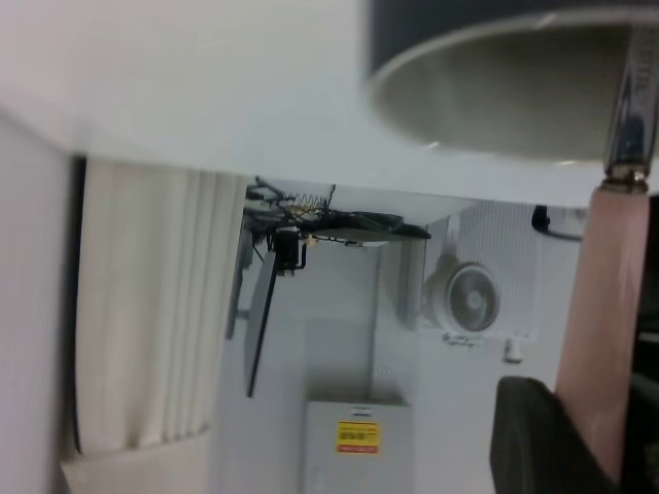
- point (392, 467) camera distance: 3.06 meters
- point (123, 337) camera distance: 0.73 meters
- point (24, 197) camera distance: 0.60 meters
- point (460, 221) camera distance: 2.74 meters
- point (477, 457) camera distance: 3.07 meters
- point (327, 245) camera distance: 3.05 meters
- point (428, 334) observed depth: 3.07 meters
- spatial distance point (24, 197) to point (477, 457): 2.88 meters
